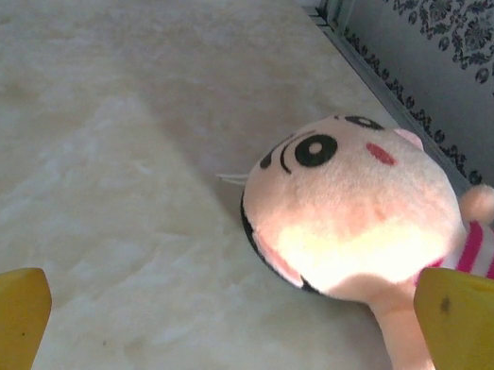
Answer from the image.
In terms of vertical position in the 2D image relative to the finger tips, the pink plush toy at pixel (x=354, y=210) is further up.
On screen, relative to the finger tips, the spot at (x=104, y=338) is lower.
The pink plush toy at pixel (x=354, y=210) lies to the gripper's right.
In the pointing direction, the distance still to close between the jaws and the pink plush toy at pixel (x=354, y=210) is 7 centimetres.
